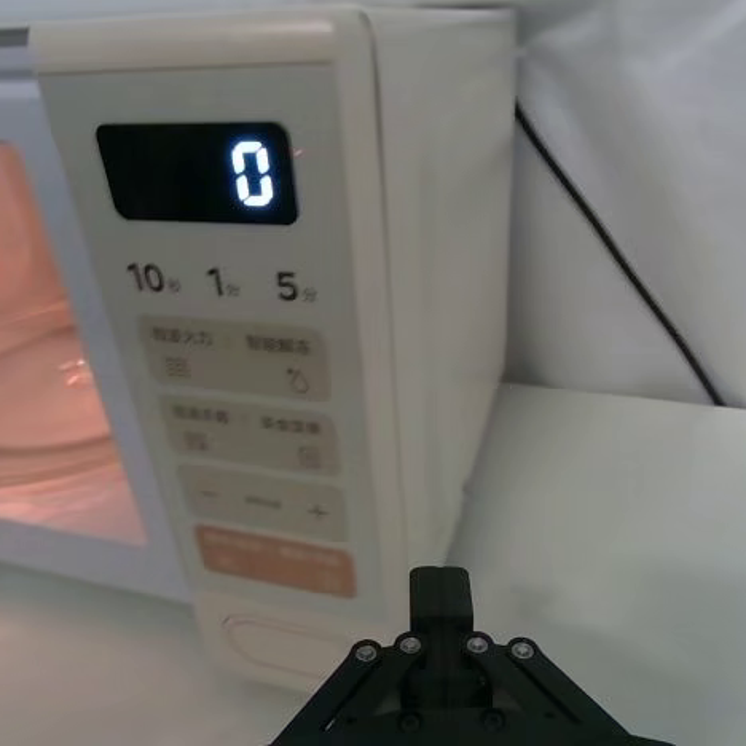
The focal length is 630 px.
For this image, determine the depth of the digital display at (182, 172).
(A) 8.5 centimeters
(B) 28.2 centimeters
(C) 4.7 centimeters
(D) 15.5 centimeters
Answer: (D)
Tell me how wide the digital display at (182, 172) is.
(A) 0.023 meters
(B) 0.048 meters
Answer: (A)
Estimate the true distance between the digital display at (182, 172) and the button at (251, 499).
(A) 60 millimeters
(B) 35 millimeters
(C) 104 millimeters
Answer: (C)
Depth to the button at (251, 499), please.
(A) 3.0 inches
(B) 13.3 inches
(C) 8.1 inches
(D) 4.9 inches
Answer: (C)
